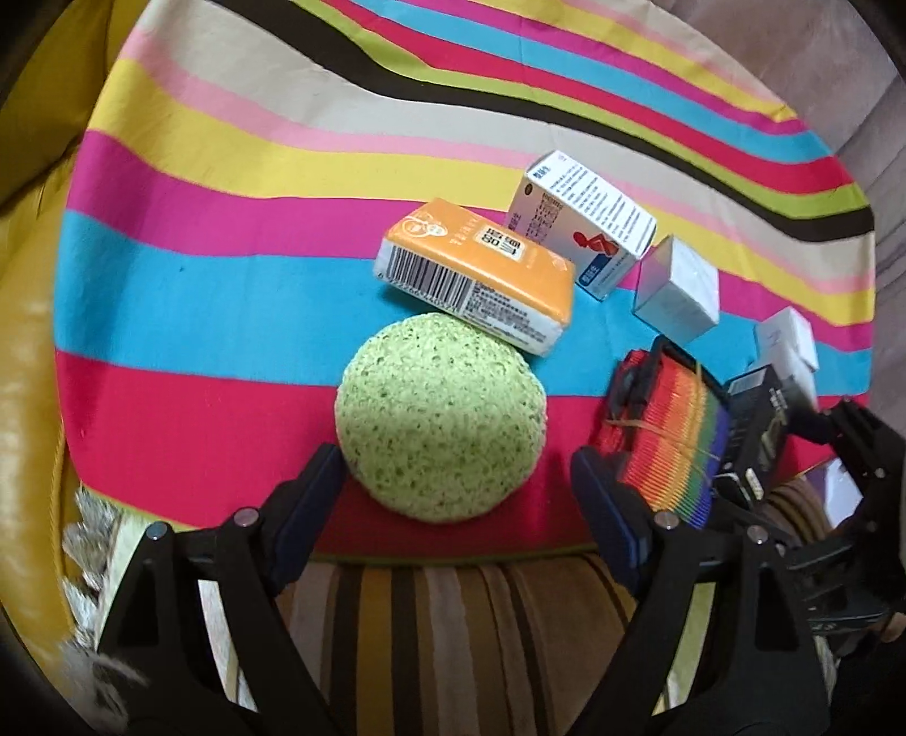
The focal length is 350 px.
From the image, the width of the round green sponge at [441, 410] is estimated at 0.076 metres.
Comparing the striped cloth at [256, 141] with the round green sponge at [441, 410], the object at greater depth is the striped cloth.
